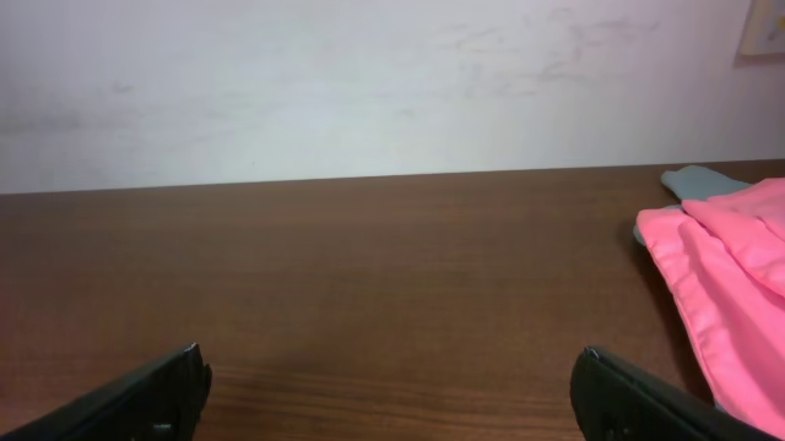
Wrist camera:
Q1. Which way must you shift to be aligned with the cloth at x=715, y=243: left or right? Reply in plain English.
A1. Hmm, right.

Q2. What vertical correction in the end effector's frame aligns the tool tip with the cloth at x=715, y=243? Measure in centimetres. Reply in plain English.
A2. Move 8.7 centimetres down.

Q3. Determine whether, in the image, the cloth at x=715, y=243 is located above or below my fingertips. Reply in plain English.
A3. In the image, the cloth at x=715, y=243 is above the fingertips.

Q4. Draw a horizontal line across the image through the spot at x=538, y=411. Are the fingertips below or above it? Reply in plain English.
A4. In the image, the fingertips are above the spot at x=538, y=411.

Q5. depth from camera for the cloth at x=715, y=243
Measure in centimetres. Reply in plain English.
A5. Its depth is about 33.8 centimetres.

